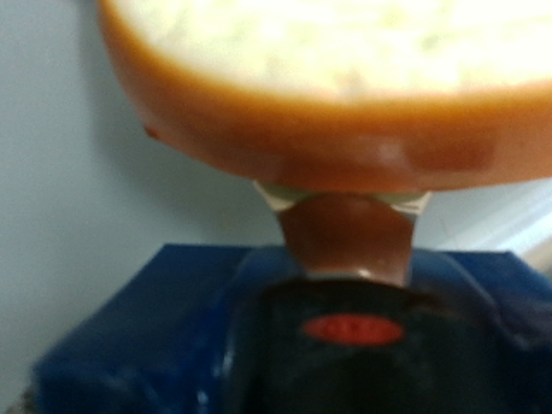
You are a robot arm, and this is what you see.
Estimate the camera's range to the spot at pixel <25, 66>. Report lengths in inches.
~5 in
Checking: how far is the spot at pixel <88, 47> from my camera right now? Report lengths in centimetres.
~13 cm
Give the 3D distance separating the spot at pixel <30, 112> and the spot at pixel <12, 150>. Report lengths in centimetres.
~1 cm
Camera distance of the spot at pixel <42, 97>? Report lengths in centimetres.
~13 cm
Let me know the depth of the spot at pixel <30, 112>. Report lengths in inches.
~5 in
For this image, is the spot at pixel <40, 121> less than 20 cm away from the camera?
yes
